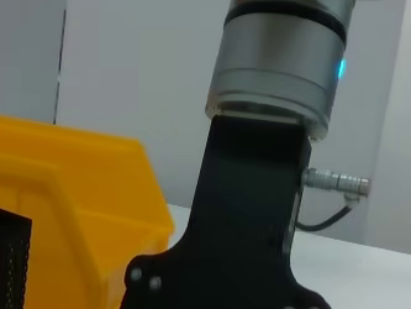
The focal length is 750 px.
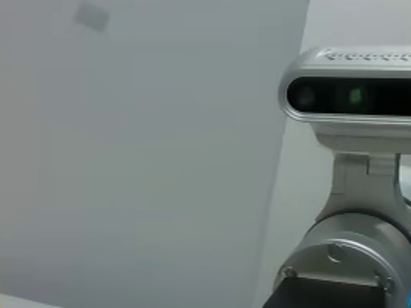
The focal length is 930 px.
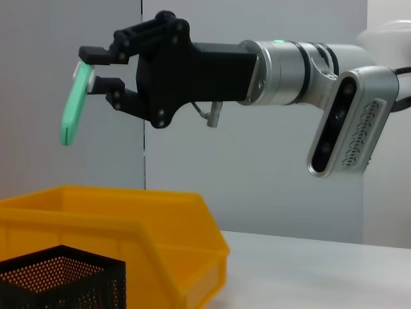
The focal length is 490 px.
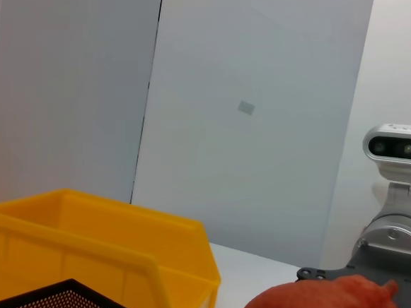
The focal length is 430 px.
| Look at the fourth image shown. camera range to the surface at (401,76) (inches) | 33 |
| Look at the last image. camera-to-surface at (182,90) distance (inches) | 34 |
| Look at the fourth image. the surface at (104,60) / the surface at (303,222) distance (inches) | 19 |
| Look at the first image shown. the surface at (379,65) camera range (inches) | 36 |
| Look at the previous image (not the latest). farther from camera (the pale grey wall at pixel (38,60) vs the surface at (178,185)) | surface at (178,185) |
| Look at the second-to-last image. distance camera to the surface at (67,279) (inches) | 15 |
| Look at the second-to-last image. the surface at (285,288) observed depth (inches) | 23 |
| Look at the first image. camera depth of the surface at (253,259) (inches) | 11 |
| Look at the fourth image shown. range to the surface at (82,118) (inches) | 26 |
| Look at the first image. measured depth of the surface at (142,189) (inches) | 22 |
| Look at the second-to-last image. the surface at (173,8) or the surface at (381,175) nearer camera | surface at (173,8) |
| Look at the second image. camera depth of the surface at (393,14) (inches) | 105 |
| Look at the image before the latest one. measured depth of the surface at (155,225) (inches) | 22 |
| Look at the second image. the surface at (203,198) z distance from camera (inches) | 36 |
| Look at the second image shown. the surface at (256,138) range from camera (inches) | 36 |
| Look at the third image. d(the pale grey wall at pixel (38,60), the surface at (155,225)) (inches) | 11 |
